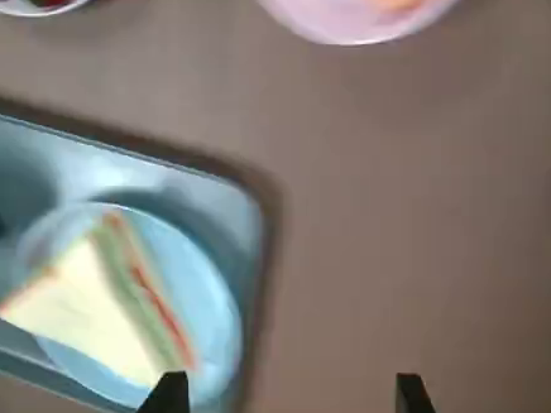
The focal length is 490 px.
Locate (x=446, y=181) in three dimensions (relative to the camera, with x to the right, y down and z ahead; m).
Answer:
(0.111, -0.016, 0.309)

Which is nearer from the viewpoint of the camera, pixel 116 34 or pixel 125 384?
pixel 116 34

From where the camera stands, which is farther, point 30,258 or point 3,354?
point 3,354

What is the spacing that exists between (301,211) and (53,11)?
0.674 ft

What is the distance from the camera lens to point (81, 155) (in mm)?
382

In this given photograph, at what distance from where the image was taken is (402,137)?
1.011ft

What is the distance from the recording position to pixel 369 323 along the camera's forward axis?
36.1cm

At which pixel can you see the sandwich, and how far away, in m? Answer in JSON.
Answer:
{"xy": [106, 305], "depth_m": 0.336}

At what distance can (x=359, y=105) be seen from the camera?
0.310 meters

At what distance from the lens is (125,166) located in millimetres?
374

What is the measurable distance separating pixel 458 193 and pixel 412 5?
0.402 feet

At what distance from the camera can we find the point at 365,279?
1.148 ft

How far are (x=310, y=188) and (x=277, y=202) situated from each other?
0.089ft

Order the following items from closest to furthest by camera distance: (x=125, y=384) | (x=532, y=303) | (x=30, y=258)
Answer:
1. (x=532, y=303)
2. (x=30, y=258)
3. (x=125, y=384)

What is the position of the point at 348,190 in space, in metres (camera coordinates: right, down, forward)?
(0.050, -0.011, 0.331)

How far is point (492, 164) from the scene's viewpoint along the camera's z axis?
29.7 centimetres

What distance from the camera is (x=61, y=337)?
36.0 centimetres

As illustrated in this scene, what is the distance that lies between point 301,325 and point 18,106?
27.2 centimetres
